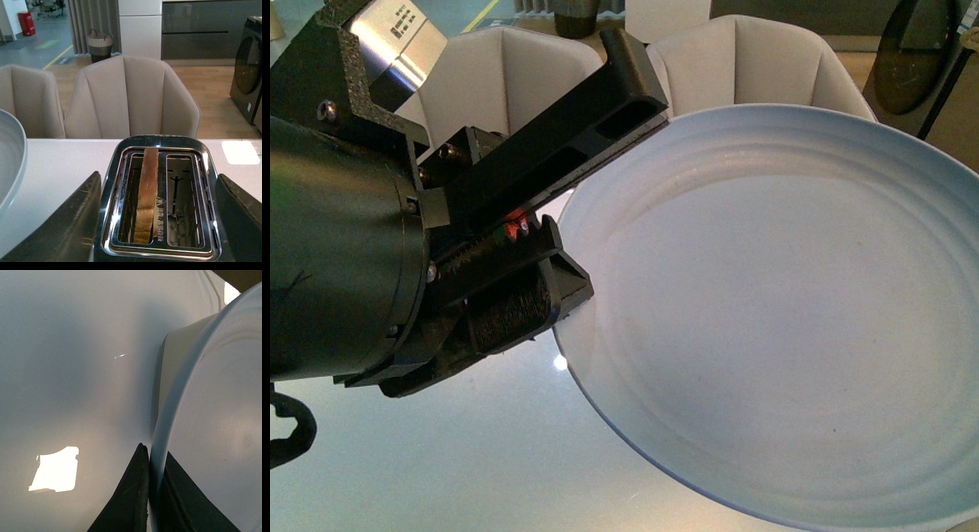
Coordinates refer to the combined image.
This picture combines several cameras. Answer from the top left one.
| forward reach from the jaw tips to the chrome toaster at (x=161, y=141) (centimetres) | 22.8 |
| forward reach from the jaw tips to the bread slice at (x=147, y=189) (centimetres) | 10.1 |
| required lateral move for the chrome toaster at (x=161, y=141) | right |
